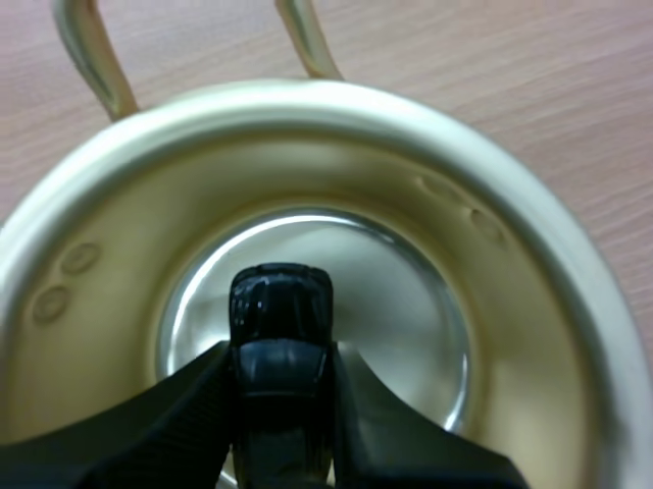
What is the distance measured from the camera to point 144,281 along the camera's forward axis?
13.8cm

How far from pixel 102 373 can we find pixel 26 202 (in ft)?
0.221

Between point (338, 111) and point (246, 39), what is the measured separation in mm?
95

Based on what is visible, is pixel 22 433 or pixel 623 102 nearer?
pixel 22 433

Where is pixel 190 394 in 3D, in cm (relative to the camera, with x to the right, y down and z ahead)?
(-2.8, 3.0, 8.0)

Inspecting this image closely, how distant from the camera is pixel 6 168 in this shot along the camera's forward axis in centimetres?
16.9

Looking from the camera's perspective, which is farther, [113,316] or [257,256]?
[257,256]

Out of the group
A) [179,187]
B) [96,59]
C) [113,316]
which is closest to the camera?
[96,59]

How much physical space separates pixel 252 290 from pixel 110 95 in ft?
0.204

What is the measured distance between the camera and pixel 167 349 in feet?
0.510

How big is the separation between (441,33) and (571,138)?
0.213 feet

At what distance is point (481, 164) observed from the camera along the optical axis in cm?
8.8

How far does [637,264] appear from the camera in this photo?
5.83 inches

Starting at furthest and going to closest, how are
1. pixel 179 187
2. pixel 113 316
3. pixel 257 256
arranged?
pixel 257 256 > pixel 113 316 > pixel 179 187

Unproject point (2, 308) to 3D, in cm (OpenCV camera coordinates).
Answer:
(-8.0, 1.5, 9.5)

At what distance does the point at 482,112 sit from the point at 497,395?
0.345 feet

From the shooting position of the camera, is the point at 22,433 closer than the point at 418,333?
Yes

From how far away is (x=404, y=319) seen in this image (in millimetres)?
152

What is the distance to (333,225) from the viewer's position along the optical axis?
153mm

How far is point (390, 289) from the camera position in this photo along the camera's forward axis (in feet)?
0.499

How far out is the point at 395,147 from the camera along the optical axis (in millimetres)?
92

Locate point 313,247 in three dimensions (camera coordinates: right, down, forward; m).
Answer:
(-0.006, -0.001, 0.154)

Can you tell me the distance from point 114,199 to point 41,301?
0.034 m
